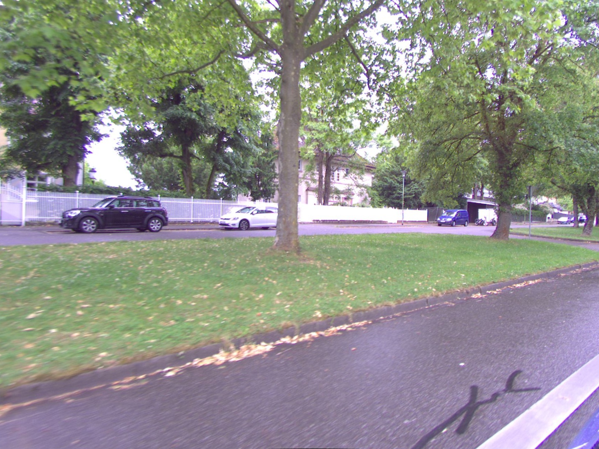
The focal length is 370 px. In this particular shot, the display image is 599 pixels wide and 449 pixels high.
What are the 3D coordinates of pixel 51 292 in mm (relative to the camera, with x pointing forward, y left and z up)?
(5744, 3699, -985)

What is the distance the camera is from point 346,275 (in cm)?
788

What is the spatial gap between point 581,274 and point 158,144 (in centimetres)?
2464

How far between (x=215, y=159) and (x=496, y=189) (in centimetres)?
1723

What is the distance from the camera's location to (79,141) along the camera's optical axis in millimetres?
21365

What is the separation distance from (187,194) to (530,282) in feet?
71.9

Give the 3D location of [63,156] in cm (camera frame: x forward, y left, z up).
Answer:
(2037, 1259, 348)

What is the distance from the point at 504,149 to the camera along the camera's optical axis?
17.1 meters

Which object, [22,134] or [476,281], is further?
[22,134]

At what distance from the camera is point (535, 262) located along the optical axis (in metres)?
11.1

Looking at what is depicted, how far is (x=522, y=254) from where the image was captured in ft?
42.9

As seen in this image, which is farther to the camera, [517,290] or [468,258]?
[468,258]

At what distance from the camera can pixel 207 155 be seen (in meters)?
26.8

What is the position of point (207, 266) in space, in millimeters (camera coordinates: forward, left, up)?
(7861, 1915, -836)

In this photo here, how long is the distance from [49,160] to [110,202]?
7347 mm

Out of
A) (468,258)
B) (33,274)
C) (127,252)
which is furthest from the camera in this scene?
(468,258)

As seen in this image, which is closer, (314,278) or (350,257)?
(314,278)

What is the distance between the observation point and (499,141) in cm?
1692

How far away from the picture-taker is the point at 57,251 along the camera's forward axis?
8.68 meters

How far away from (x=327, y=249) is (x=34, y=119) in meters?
19.6

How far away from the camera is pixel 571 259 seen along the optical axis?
12.3 meters

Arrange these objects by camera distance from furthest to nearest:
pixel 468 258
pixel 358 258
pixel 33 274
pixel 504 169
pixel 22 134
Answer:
1. pixel 22 134
2. pixel 504 169
3. pixel 468 258
4. pixel 358 258
5. pixel 33 274

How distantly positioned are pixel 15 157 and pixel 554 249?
90.2ft
